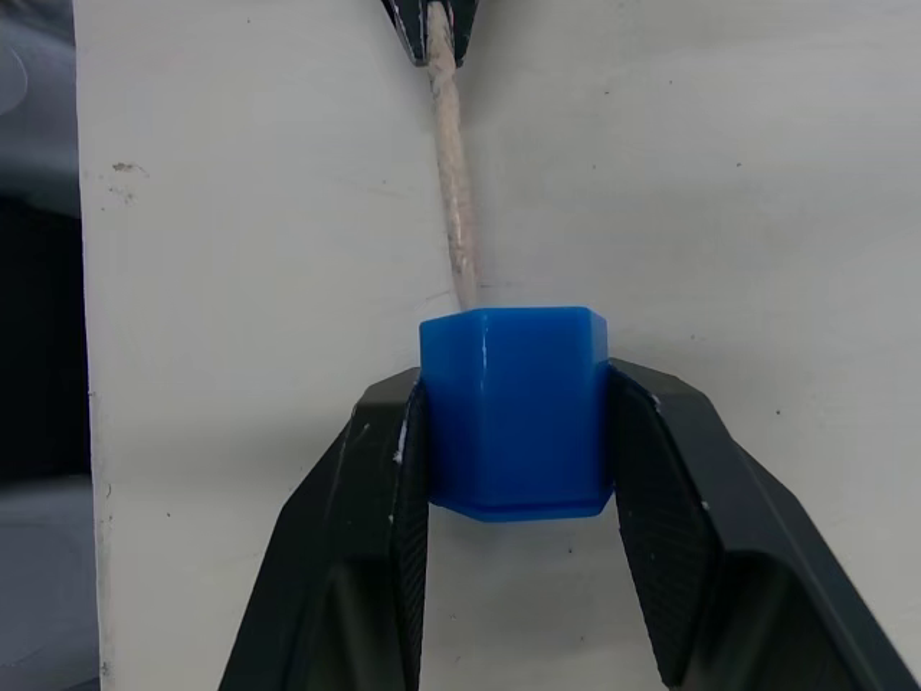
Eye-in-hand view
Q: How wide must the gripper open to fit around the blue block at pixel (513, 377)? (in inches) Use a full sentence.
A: The blue block at pixel (513, 377) is approximately 1.1 inches in width.
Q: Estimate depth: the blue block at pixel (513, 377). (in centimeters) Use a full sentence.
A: The range from the camera to the blue block at pixel (513, 377) is 8.2 centimeters.
